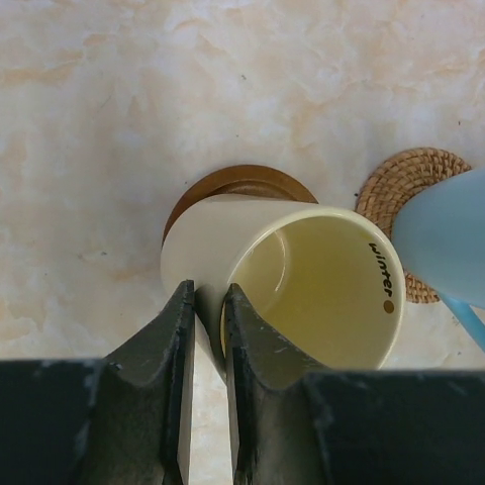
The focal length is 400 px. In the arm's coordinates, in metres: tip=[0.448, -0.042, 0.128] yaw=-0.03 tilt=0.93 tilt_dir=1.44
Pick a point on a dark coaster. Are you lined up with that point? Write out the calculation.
Dark coaster: at (228, 181)
Where the gripper would land, going straight down: (211, 293)
Error right in the picture ≈ 0.022 m
Error up in the picture ≈ 0.062 m
Picture right, in the arm's axes = (cos(yaw), sin(yaw)) = (cos(-0.03), sin(-0.03)) = (1.000, -0.030)
Picture up, in the arm's axes = (-sin(yaw), cos(yaw)) = (0.030, 1.000)
Move = error right * picture right + error up * picture up = 0.022 * (1.000, -0.030) + 0.062 * (0.030, 1.000) = (0.024, 0.061) m
New position = tip + move = (0.448, -0.042) + (0.024, 0.061) = (0.472, 0.019) m
Length of the move = sqrt(0.024^2 + 0.061^2) = 0.066 m
Lined up (within 0.02 m)? 0.066 >= 0.02, so no
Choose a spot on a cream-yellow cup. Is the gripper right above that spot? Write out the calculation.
Cream-yellow cup: at (306, 284)
Where the gripper would land, going straight down: (211, 293)
Error right in the picture ≈ 0.058 m
Error up in the picture ≈ 0.000 m
Picture right, in the arm's axes = (cos(yaw), sin(yaw)) = (cos(-0.03), sin(-0.03)) = (1.000, -0.030)
Picture up, in the arm's axes = (-sin(yaw), cos(yaw)) = (0.030, 1.000)
Move = error right * picture right + error up * picture up = 0.058 * (1.000, -0.030) + 0.000 * (0.030, 1.000) = (0.058, -0.002) m
New position = tip + move = (0.448, -0.042) + (0.058, -0.002) = (0.506, -0.044) m
Length of the move = sqrt(0.058^2 + (-0.002)^2) = 0.058 m
Lined up (within 0.02 m)? 0.058 >= 0.02, so no
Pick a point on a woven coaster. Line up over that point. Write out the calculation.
Woven coaster: at (406, 181)
Where the gripper would land, going straight down: (211, 293)
Error right in the picture ≈ 0.147 m
Error up in the picture ≈ 0.066 m
Picture right, in the arm's axes = (cos(yaw), sin(yaw)) = (cos(-0.03), sin(-0.03)) = (1.000, -0.030)
Picture up, in the arm's axes = (-sin(yaw), cos(yaw)) = (0.030, 1.000)
Move = error right * picture right + error up * picture up = 0.147 * (1.000, -0.030) + 0.066 * (0.030, 1.000) = (0.149, 0.062) m
New position = tip + move = (0.448, -0.042) + (0.149, 0.062) = (0.597, 0.020) m
Length of the move = sqrt(0.149^2 + 0.062^2) = 0.161 m
Lined up already (within 0.02 m)? 0.161 >= 0.02, so no
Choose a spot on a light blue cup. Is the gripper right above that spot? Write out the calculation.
Light blue cup: at (472, 243)
Where the gripper would land, going straight down: (211, 293)
Error right in the picture ≈ 0.128 m
Error up in the picture ≈ 0.021 m
Picture right, in the arm's axes = (cos(yaw), sin(yaw)) = (cos(-0.03), sin(-0.03)) = (1.000, -0.030)
Picture up, in the arm's axes = (-sin(yaw), cos(yaw)) = (0.030, 1.000)
Move = error right * picture right + error up * picture up = 0.128 * (1.000, -0.030) + 0.021 * (0.030, 1.000) = (0.129, 0.017) m
New position = tip + move = (0.448, -0.042) + (0.129, 0.017) = (0.577, -0.025) m
Length of the move = sqrt(0.129^2 + 0.017^2) = 0.130 m
Lined up (within 0.02 m)? 0.130 >= 0.02, so no
